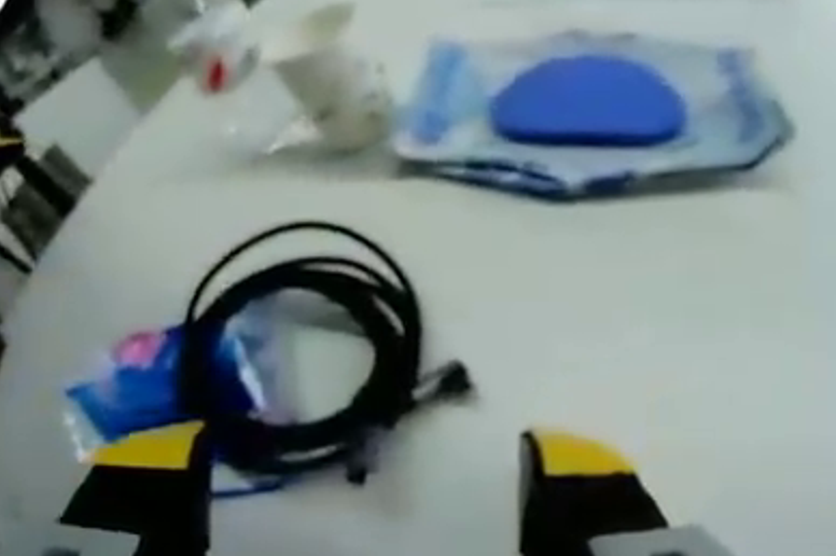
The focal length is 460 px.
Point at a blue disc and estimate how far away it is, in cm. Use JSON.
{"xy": [582, 100], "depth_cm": 21.6}
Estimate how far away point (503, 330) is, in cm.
17.4
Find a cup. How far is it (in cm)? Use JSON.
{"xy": [339, 85], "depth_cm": 25.1}
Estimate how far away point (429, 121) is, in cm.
25.5
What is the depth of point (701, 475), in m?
0.10
